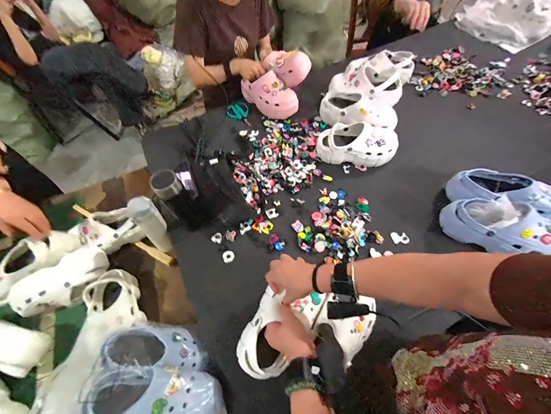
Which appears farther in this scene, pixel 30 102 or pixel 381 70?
pixel 30 102

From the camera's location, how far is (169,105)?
1802mm

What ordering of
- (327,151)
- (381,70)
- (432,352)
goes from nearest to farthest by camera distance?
1. (432,352)
2. (327,151)
3. (381,70)

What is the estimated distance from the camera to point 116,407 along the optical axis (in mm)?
452

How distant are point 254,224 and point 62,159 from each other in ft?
6.498

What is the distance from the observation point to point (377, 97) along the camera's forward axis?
82.5 centimetres

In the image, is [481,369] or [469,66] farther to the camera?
[469,66]

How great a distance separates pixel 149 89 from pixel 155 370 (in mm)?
1855

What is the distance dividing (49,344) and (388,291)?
86.5cm

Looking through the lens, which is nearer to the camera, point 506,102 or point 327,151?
point 327,151

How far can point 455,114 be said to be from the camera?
986mm

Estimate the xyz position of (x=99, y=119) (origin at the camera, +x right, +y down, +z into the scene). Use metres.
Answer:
(-1.343, -0.667, 1.915)

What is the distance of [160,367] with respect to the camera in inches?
19.71

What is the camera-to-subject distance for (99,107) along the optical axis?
1.863 metres

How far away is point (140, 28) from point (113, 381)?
7.765 feet

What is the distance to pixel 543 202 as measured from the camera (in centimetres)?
61.2

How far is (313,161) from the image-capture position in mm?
811

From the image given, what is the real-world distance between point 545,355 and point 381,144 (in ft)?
2.083

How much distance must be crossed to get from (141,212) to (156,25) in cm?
203.5

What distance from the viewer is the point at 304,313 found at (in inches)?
20.51

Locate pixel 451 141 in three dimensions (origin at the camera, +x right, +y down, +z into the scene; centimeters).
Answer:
(75.0, -27.7, 106.6)

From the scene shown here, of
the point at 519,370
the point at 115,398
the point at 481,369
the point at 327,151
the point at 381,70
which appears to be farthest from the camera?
the point at 381,70

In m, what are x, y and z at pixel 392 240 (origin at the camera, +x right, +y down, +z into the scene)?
(0.314, 0.091, 0.672)
